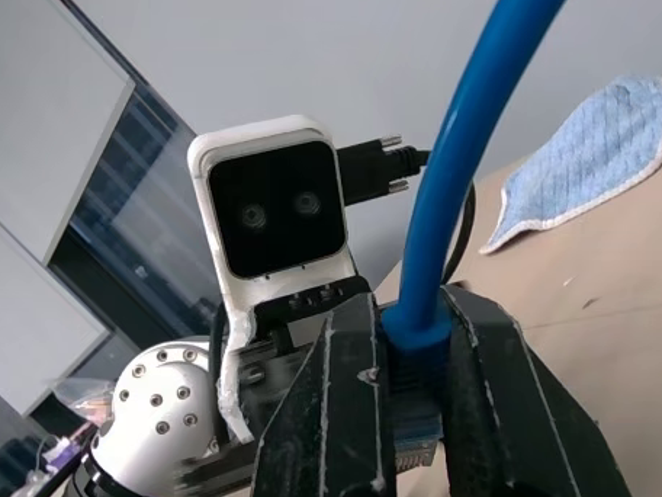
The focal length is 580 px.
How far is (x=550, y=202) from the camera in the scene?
1.777 ft

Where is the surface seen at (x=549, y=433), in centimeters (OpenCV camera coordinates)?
(2.4, 2.0, 6.2)

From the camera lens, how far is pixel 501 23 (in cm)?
6.0

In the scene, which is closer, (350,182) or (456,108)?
(456,108)

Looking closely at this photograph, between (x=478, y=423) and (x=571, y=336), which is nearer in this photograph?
(x=478, y=423)

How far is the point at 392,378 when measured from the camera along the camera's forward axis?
3.26 inches

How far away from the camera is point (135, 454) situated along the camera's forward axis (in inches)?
9.50

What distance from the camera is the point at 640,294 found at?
333 mm

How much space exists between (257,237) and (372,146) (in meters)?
0.056

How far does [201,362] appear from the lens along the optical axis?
0.836ft

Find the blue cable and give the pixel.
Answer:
[504, 90]

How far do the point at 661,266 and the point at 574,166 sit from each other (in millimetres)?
222

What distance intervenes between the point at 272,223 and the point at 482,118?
0.421ft

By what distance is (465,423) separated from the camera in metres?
0.067

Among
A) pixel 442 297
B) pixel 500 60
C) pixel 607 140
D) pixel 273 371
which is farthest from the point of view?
pixel 607 140

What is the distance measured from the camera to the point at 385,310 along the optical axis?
0.278 feet

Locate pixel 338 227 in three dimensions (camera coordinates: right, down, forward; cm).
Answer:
(0.3, -0.7, 19.3)

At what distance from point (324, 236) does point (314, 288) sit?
0.019 metres
